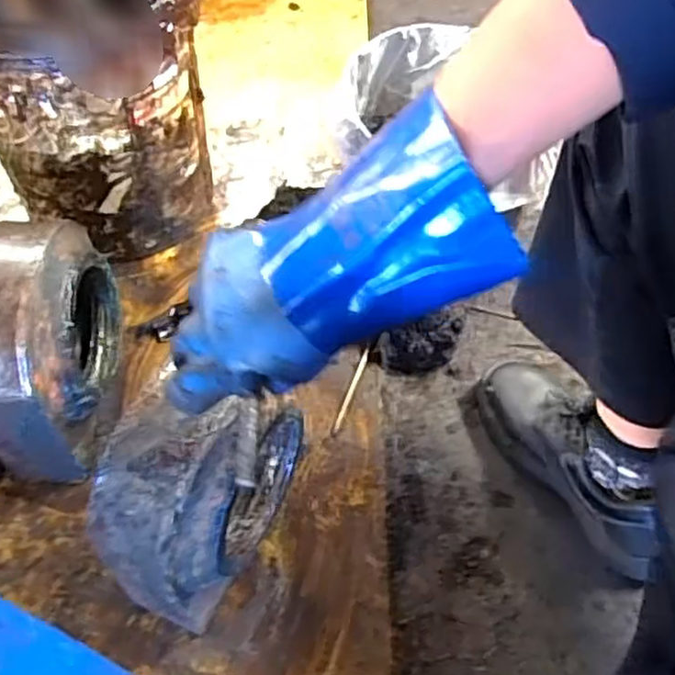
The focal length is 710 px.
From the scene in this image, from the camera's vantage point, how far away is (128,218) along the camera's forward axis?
94.2cm

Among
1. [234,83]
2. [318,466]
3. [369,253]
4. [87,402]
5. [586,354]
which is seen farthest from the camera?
[234,83]

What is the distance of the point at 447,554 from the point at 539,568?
94 mm

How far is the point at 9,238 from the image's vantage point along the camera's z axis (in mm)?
704

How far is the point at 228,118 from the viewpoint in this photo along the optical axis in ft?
3.955

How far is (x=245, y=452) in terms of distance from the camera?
22.73 inches

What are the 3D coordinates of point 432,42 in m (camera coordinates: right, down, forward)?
(0.138, -0.433, 1.037)

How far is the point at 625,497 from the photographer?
2.279 ft

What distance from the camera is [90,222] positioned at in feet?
3.062

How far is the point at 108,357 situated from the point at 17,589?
0.258 meters

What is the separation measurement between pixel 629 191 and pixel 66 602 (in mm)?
640

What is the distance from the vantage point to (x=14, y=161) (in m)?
0.870

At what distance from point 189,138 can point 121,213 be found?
0.441ft

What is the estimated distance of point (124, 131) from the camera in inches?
32.99

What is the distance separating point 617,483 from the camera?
698mm

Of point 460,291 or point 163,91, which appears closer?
point 460,291

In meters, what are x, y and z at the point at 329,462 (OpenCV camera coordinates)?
(-0.010, 0.141, 0.818)

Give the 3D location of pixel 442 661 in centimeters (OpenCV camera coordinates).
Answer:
(9.9, 30.9, 69.7)

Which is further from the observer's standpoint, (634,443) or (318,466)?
(318,466)

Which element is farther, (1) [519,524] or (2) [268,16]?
(2) [268,16]

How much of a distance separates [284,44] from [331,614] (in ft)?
3.515

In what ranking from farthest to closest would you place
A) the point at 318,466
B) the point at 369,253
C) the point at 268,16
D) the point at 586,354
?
the point at 268,16
the point at 318,466
the point at 586,354
the point at 369,253

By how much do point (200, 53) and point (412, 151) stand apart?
3.607 feet
